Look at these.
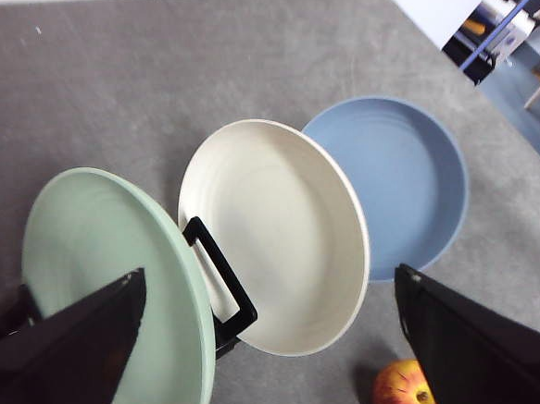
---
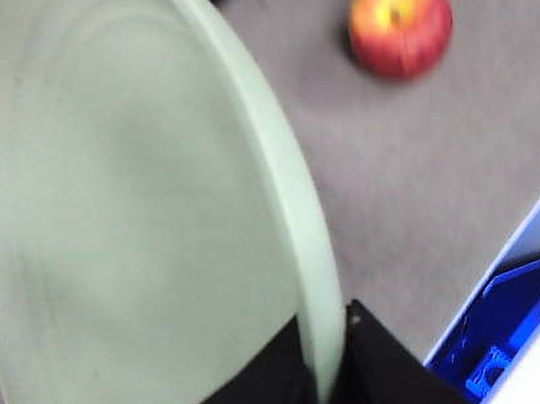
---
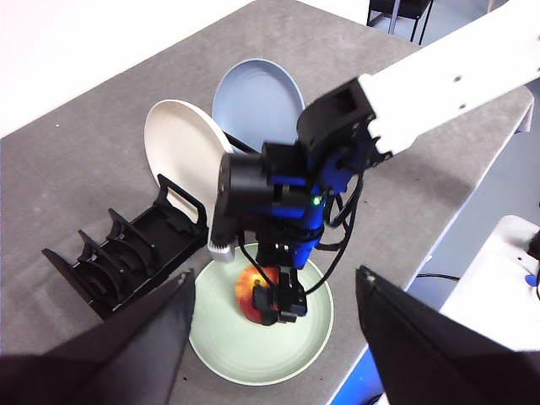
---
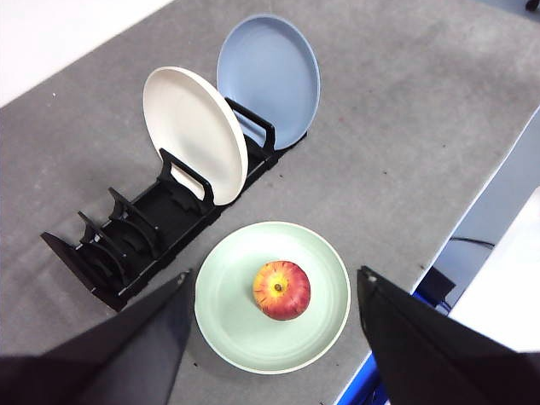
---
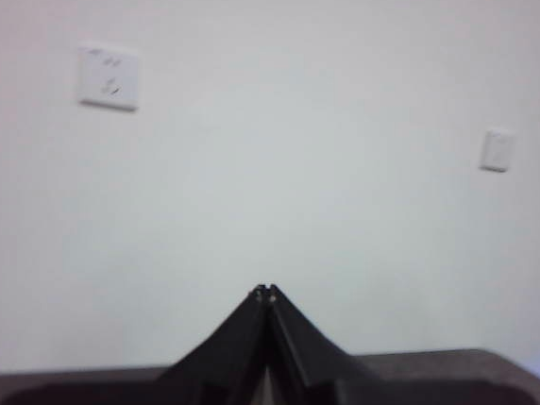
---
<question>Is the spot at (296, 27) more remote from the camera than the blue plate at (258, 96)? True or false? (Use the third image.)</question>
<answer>True</answer>
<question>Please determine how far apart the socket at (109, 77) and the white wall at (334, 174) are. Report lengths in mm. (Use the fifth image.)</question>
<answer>464mm</answer>
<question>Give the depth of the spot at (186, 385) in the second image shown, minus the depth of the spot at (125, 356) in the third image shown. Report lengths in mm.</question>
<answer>93mm</answer>
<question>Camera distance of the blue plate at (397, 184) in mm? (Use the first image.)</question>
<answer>453mm</answer>
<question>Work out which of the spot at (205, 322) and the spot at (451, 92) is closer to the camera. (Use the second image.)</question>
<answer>The spot at (205, 322)</answer>
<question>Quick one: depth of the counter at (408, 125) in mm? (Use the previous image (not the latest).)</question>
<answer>662mm</answer>
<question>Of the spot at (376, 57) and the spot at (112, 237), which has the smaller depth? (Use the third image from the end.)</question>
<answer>The spot at (112, 237)</answer>
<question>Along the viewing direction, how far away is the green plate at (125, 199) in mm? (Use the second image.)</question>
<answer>187mm</answer>
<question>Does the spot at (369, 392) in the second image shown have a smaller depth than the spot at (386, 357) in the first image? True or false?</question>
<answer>True</answer>
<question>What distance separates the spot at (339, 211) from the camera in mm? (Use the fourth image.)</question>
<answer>583mm</answer>
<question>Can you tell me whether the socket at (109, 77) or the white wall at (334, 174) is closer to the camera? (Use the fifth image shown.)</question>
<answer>The socket</answer>
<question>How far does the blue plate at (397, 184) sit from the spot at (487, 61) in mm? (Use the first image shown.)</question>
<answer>1555mm</answer>
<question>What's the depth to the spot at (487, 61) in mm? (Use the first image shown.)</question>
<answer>1701mm</answer>
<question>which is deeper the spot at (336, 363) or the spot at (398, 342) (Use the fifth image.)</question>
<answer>The spot at (398, 342)</answer>
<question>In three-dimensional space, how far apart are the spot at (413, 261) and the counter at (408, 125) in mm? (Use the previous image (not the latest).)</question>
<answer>253mm</answer>
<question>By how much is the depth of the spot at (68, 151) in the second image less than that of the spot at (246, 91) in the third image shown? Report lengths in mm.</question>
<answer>465mm</answer>
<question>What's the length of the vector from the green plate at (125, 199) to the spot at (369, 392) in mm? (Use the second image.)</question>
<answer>117mm</answer>
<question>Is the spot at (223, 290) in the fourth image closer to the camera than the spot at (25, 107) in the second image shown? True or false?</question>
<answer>False</answer>
